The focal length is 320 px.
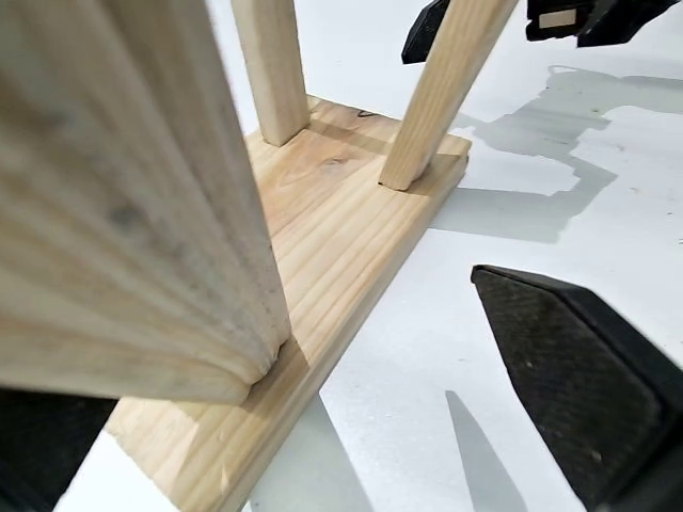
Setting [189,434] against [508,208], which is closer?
[189,434]

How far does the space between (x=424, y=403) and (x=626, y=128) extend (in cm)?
26.4

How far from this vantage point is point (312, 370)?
0.13m

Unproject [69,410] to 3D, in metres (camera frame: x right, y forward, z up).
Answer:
(-0.059, 0.070, -0.031)

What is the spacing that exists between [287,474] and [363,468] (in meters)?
0.03

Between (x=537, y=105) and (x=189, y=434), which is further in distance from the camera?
(x=537, y=105)

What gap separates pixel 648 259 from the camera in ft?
0.55

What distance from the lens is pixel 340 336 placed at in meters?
0.14

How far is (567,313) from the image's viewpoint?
67mm

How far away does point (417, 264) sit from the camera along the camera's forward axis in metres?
0.18

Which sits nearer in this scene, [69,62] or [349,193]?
[69,62]

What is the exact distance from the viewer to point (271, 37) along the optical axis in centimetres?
18.9

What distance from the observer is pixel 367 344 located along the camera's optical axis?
153 millimetres

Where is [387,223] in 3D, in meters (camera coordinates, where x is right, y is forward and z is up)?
(0.028, 0.184, 0.026)

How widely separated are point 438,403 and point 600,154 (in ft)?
0.71

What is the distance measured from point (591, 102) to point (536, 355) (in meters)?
0.30

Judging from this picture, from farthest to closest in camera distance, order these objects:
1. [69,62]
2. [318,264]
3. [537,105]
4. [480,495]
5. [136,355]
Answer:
1. [537,105]
2. [318,264]
3. [480,495]
4. [136,355]
5. [69,62]

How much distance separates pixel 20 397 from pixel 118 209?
5.1 cm

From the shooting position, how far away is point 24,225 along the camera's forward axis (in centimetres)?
3.4

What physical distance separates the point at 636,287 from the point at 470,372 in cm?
9.7

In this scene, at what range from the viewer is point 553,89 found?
0.28 metres

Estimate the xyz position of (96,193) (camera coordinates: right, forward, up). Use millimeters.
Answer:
(-28, 37, 9)

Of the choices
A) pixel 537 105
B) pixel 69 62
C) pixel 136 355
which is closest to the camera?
pixel 69 62
